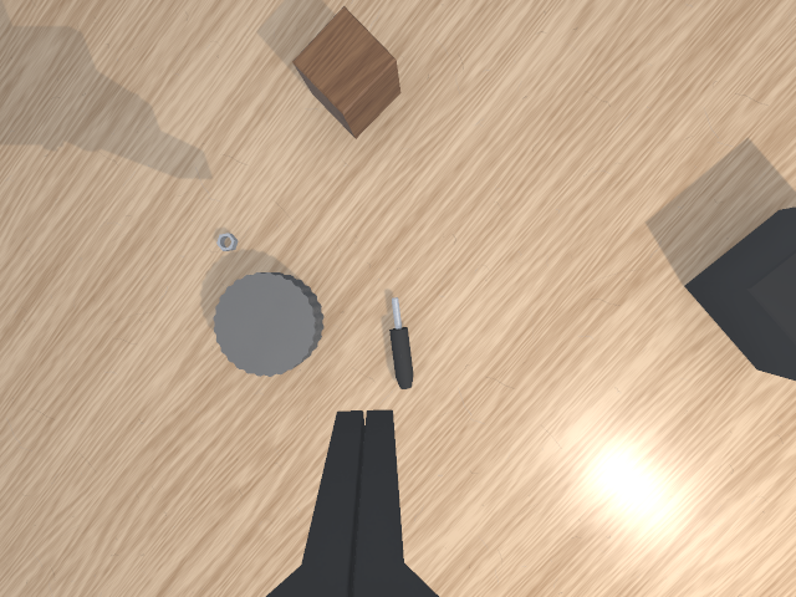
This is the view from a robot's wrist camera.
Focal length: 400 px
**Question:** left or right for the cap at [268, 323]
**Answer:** left

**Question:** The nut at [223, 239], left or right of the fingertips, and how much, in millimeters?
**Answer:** left: 93 millimeters

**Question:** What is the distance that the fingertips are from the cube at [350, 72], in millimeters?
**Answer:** 165 millimeters

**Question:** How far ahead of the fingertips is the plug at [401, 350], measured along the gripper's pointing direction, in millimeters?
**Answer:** 100 millimeters

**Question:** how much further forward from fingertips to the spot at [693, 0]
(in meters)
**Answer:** 0.180 meters

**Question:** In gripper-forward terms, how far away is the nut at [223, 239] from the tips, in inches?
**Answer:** 5.6 inches

